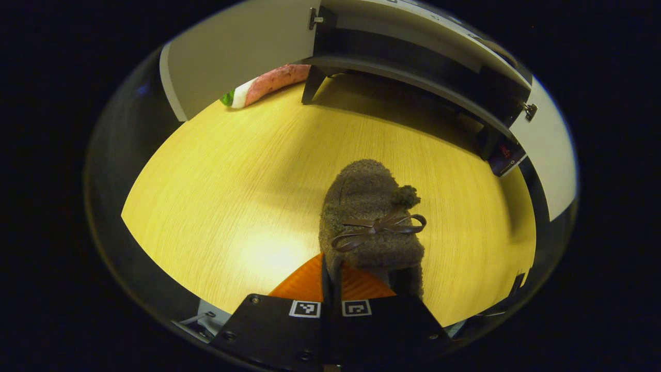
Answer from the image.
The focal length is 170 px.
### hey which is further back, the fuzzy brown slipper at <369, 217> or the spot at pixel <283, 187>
The spot at pixel <283, 187> is the more distant one.

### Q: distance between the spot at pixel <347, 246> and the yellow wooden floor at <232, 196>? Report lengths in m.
About 0.163 m apart.

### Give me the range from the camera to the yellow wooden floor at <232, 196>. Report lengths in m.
0.189 m from the camera.

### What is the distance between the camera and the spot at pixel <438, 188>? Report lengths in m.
I'd estimate 0.222 m.

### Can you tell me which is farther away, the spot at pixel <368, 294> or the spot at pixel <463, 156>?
I think the spot at pixel <463, 156>.

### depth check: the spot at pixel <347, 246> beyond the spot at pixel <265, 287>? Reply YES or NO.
NO

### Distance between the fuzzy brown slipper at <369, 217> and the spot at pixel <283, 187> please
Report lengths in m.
Somewhere around 0.121 m.

